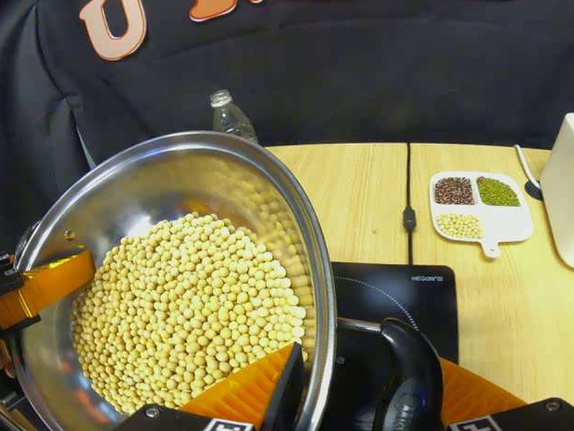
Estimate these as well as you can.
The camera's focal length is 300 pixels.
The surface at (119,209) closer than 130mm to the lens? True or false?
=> False.
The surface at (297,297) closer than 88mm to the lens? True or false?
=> False.
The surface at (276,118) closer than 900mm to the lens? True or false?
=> True.
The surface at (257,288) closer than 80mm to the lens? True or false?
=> False.
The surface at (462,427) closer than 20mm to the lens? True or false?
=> False.
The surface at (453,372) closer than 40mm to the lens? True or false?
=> False.
